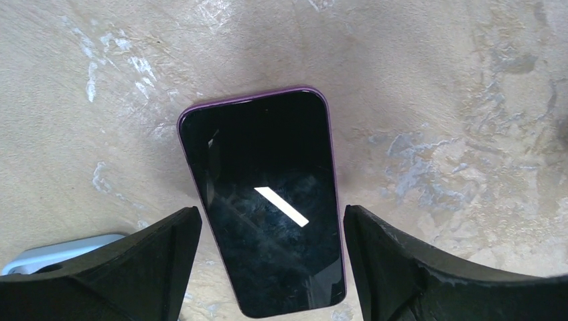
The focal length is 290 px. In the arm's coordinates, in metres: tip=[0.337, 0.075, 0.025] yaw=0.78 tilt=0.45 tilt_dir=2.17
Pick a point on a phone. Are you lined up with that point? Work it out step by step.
Phone: at (255, 137)
Spot straight below the gripper: (272, 205)
Error right in the picture ≈ -0.007 m
Error up in the picture ≈ 0.038 m
Picture right, in the arm's axes = (cos(yaw), sin(yaw)) = (cos(0.78), sin(0.78)) = (0.711, 0.703)
Picture up, in the arm's axes = (-sin(yaw), cos(yaw)) = (-0.703, 0.711)
Move = error right * picture right + error up * picture up = -0.007 * (0.711, 0.703) + 0.038 * (-0.703, 0.711) = (-0.032, 0.022) m
New position = tip + move = (0.337, 0.075) + (-0.032, 0.022) = (0.305, 0.097) m
Distance to move = sqrt((-0.032)^2 + 0.022^2) = 0.039 m
Lined up (within 0.02 m)? 0.039 >= 0.02, so no
